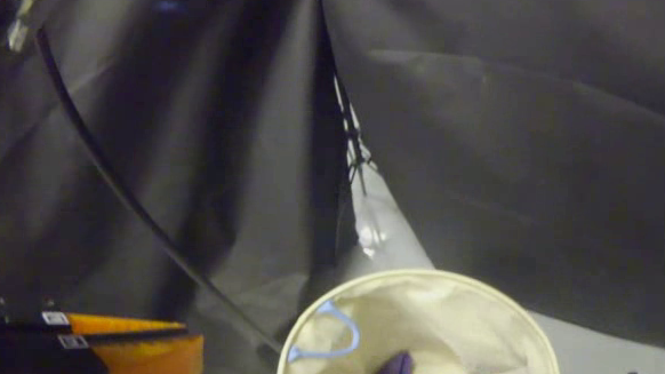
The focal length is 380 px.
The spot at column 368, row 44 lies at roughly 57.8 centimeters from the camera.
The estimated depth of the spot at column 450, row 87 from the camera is 53.7 centimeters.
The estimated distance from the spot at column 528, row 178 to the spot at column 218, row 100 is 56.9 centimeters.
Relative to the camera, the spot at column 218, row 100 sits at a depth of 64.9 centimeters.
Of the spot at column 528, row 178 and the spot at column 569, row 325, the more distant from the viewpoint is the spot at column 569, row 325.
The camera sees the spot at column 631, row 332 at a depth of 50.2 centimeters.
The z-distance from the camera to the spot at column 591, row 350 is 54.4 centimeters.
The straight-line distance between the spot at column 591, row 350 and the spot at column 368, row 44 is 81.9 centimeters.
